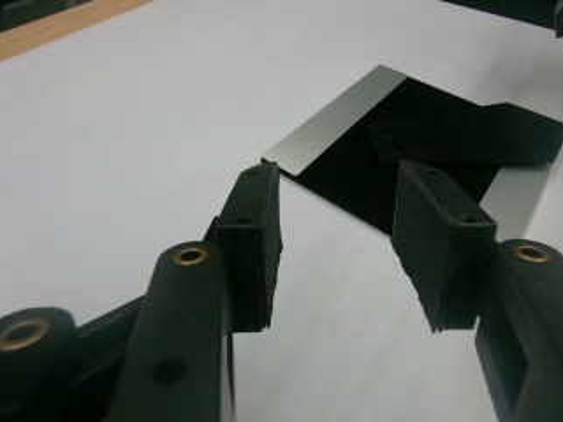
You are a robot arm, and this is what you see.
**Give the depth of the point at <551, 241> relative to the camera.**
About 21 cm from the camera.

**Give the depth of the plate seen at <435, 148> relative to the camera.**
About 26 cm from the camera.

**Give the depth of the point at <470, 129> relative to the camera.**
About 27 cm from the camera.

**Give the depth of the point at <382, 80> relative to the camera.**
About 32 cm from the camera.

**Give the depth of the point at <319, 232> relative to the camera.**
About 22 cm from the camera.

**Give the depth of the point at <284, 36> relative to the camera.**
About 37 cm from the camera.

